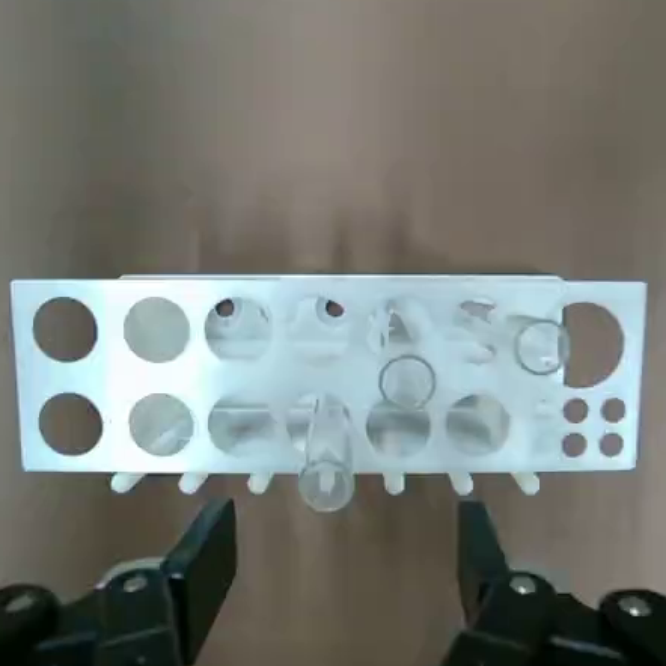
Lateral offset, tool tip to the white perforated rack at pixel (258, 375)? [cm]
3.5 centimetres to the left
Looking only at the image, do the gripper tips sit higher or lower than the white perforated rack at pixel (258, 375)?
lower
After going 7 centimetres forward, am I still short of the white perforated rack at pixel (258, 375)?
no
